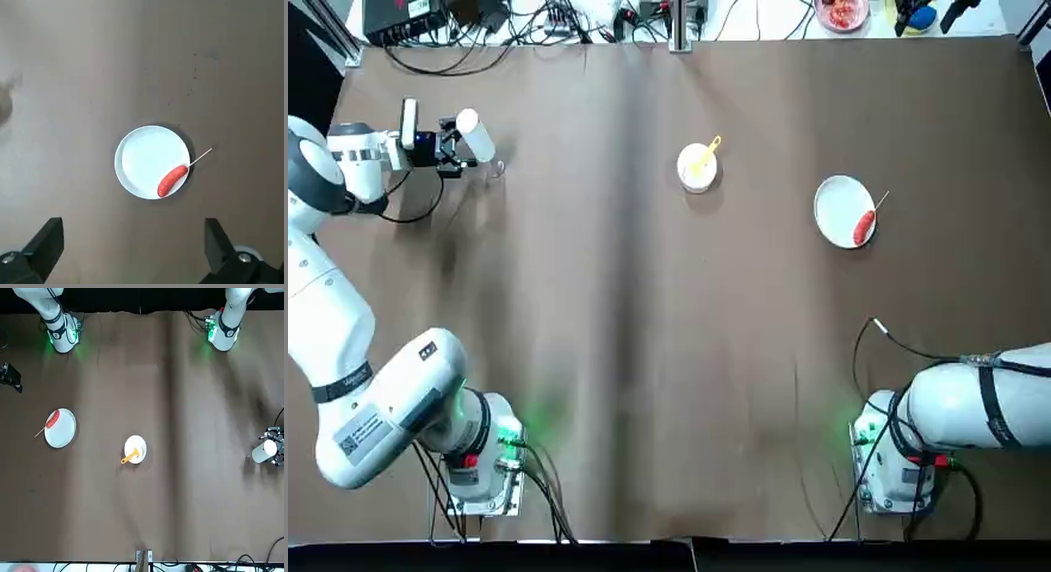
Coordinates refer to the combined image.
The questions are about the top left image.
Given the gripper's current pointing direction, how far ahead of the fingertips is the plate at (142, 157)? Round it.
about 44 cm

